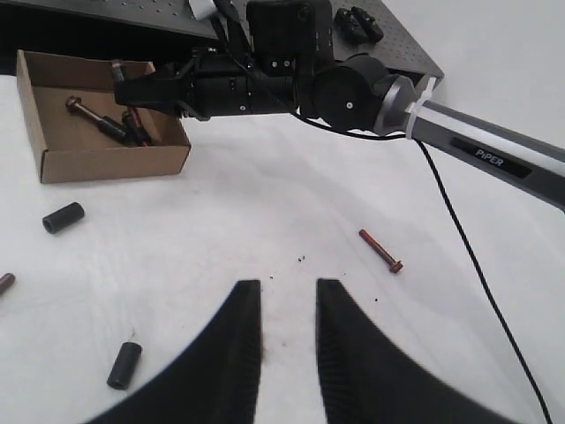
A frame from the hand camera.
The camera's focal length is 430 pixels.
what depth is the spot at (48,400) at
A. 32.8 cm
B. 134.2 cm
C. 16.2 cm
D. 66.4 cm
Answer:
A
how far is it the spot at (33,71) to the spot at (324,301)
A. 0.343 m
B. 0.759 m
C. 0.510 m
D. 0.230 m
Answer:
C
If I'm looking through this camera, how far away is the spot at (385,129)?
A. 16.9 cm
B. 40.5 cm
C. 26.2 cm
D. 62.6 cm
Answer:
B
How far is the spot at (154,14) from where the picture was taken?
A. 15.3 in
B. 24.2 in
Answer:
B
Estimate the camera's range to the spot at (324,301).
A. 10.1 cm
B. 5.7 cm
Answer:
A
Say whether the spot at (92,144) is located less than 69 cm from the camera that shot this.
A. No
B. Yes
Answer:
B
